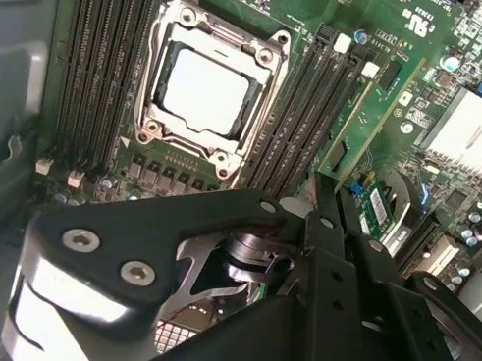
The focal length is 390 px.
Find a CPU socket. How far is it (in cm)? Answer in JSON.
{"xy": [213, 77], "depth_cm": 22.6}
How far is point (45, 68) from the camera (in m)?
0.230
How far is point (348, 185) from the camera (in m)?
0.271
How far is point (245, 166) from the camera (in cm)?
26.2
